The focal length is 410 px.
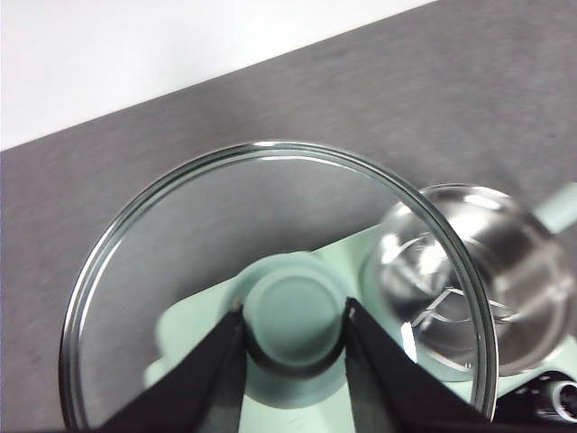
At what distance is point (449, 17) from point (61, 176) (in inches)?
24.24

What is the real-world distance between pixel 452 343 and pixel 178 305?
236 mm

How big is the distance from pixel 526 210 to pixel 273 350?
30.9 centimetres

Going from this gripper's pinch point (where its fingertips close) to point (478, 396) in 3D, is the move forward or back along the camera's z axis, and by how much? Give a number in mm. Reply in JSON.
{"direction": "forward", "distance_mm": 28}

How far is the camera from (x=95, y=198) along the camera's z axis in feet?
1.67

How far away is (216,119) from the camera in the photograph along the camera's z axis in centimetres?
56.2

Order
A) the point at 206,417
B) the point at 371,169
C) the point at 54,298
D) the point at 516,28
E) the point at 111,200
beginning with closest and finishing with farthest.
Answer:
the point at 206,417 < the point at 371,169 < the point at 54,298 < the point at 111,200 < the point at 516,28

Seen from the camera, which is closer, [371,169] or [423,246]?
[371,169]

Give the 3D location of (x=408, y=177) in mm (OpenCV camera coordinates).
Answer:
(146, -51, 526)

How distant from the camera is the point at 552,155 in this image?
1.774 feet

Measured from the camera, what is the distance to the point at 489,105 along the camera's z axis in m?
0.57

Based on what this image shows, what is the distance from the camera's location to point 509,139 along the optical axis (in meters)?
0.55

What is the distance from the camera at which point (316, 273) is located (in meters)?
0.12

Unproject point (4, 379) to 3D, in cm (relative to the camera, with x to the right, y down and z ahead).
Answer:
(-29.7, 16.6, 41.8)

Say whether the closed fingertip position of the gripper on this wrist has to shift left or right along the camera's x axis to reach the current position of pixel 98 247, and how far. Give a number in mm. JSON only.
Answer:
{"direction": "left", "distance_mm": 76}

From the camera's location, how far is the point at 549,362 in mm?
375

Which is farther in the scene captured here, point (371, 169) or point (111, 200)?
point (111, 200)

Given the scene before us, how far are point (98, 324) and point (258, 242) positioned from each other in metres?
0.19

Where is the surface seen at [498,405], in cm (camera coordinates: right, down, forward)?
(17.6, 16.4, 35.8)

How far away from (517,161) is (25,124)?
0.63 meters

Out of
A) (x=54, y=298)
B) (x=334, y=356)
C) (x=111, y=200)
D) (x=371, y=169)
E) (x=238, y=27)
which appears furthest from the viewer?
(x=238, y=27)

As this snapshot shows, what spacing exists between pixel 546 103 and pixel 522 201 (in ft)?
0.56

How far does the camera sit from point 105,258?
0.515ft

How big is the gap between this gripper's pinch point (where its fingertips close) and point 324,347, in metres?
0.02

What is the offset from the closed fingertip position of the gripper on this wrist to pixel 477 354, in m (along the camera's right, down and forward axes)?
(0.068, 0.022, 0.032)

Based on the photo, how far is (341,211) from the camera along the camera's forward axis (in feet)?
1.65

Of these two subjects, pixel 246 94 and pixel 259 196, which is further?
pixel 246 94
